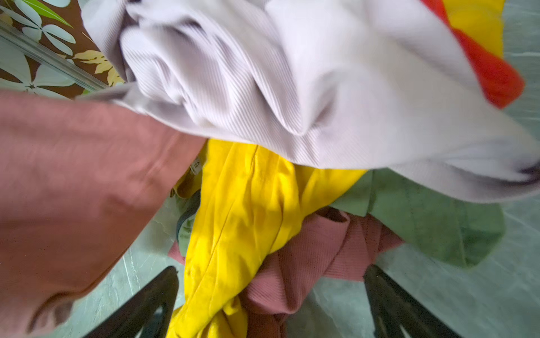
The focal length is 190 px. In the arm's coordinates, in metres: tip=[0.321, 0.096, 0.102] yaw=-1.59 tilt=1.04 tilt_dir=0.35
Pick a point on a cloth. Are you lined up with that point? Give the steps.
Cloth: at (92, 161)
Spot straight below the gripper: (308, 274)
Error right in the picture ~ -0.103 m
Error up in the picture ~ 0.066 m
Picture right, in the arm's axes = (cos(yaw), sin(yaw)) = (cos(-1.59), sin(-1.59)) = (-0.019, -1.000)
Picture up, in the arm's axes = (-sin(yaw), cos(yaw)) = (1.000, -0.019)
Move = error right * picture right + error up * picture up = -0.103 * (-0.019, -1.000) + 0.066 * (1.000, -0.019) = (0.068, 0.102) m
Goal = tip + move = (0.321, 0.096) + (0.068, 0.102) = (0.389, 0.198) m
Distance to move = sqrt(0.068**2 + 0.102**2) = 0.123 m
Lined up (within 0.02 m)? 0.123 >= 0.02, so no
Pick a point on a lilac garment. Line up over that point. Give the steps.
Lilac garment: at (274, 72)
Spot straight below the gripper: (308, 274)
Error right in the picture ~ 0.027 m (measured parallel to the ground, though from here the point appears left of the landing spot)
Error up in the picture ~ 0.083 m
Picture right, in the arm's axes = (cos(yaw), sin(yaw)) = (cos(-1.59), sin(-1.59)) = (-0.019, -1.000)
Picture up, in the arm's axes = (-sin(yaw), cos(yaw)) = (1.000, -0.019)
Move = error right * picture right + error up * picture up = 0.027 * (-0.019, -1.000) + 0.083 * (1.000, -0.019) = (0.082, -0.029) m
Goal = tip + move = (0.321, 0.096) + (0.082, -0.029) = (0.403, 0.067) m
Distance to move = sqrt(0.082**2 + (-0.029)**2) = 0.087 m
Lined up before the move (within 0.02 m)? 0.087 >= 0.02, so no
